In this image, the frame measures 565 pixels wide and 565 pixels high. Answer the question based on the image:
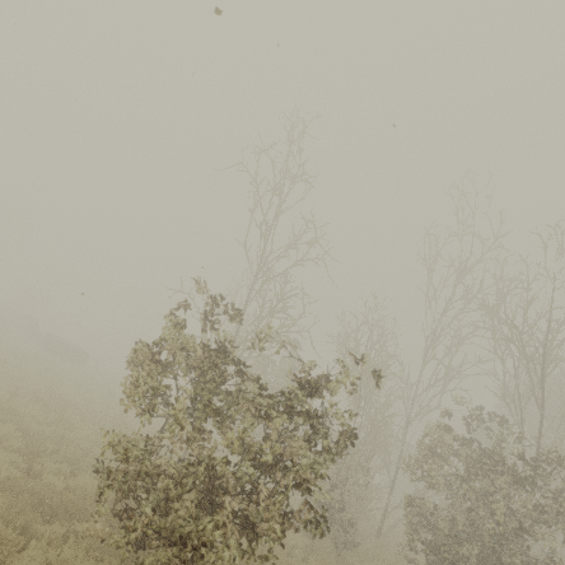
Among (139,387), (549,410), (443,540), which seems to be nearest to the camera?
(139,387)

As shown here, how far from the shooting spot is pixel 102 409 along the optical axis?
17.7 meters

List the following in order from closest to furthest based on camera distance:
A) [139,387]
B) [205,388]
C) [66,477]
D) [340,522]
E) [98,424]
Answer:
[139,387], [205,388], [66,477], [340,522], [98,424]

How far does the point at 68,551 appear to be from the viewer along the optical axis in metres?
5.52

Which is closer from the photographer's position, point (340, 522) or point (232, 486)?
point (232, 486)

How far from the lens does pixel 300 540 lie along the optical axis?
11739mm

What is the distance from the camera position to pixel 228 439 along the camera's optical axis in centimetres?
544

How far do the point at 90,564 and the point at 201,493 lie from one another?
1760 millimetres

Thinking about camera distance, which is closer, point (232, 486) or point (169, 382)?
point (232, 486)

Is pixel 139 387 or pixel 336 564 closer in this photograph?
pixel 139 387

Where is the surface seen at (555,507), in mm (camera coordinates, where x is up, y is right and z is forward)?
(-5278, 6317, 9929)

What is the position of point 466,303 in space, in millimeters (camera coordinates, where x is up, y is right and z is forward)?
(-980, 7945, 18430)

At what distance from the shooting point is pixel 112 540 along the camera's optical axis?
5479 mm

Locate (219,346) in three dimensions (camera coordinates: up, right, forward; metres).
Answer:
(-1.13, -1.12, 6.97)

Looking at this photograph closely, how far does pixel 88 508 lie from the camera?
25.1 ft

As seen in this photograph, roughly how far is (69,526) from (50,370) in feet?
51.4

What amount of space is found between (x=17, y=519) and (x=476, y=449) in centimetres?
1232

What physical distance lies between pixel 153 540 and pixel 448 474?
10956 millimetres

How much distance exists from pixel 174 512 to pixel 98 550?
2.76 metres

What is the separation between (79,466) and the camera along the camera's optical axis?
9.79 metres

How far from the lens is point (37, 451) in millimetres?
9332

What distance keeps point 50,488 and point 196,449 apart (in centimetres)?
423
